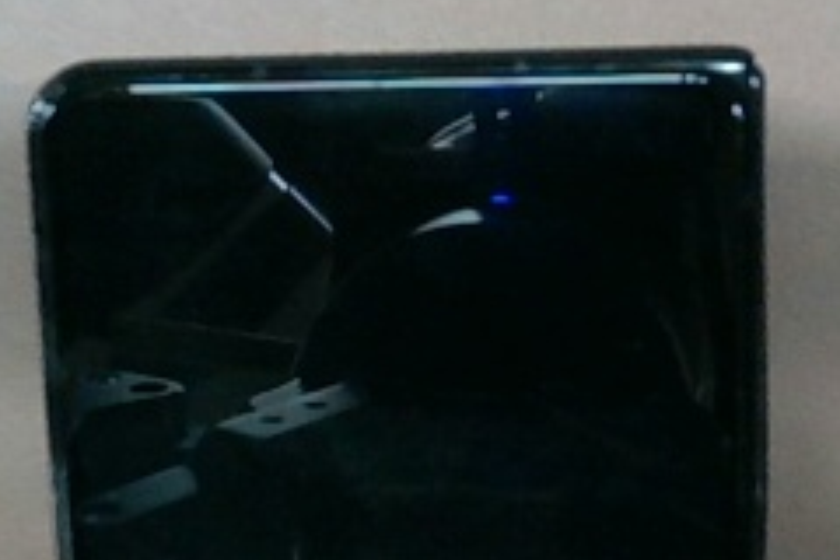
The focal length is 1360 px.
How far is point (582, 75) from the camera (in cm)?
12.1
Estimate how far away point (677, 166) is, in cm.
12.1
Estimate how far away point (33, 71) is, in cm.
16.4
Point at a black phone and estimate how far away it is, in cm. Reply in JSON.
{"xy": [407, 323], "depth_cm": 12.5}
